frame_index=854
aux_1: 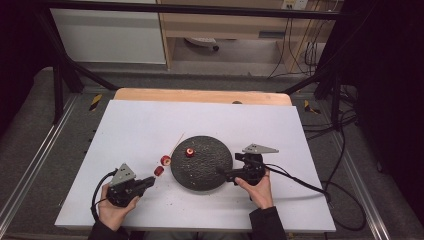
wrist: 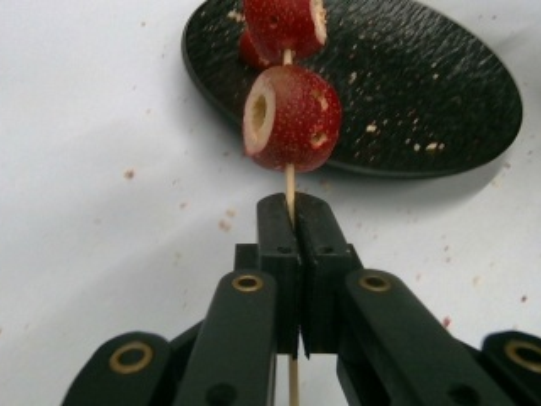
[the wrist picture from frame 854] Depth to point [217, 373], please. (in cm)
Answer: approx. 5.0 centimeters
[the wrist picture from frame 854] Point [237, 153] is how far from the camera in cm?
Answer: approx. 19.6 centimeters
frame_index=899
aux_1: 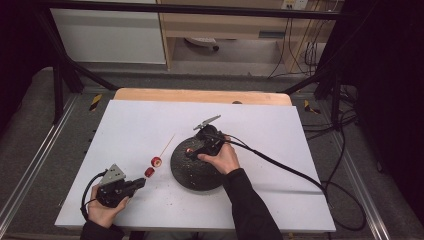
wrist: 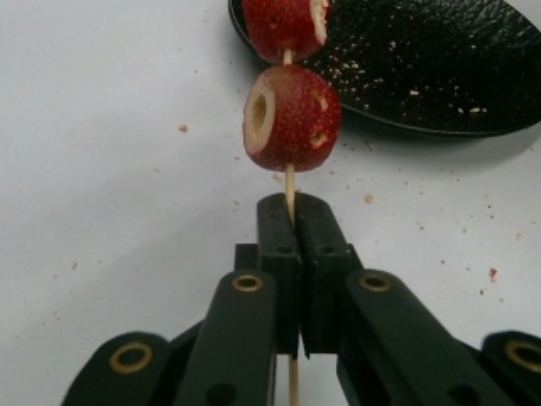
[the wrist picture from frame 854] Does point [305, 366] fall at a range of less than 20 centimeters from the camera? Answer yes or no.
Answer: yes
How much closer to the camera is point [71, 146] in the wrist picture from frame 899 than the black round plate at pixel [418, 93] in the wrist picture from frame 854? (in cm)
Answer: 7.1 centimeters
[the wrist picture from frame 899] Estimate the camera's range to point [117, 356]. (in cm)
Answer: approx. 5.6 centimeters
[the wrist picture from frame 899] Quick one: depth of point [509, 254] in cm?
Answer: approx. 17.0 centimeters
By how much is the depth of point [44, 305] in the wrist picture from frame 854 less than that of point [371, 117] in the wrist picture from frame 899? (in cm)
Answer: 4.1 centimeters
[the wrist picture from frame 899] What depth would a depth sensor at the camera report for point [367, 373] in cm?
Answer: approx. 6.7 centimeters
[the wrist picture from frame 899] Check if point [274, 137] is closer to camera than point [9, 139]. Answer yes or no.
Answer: yes
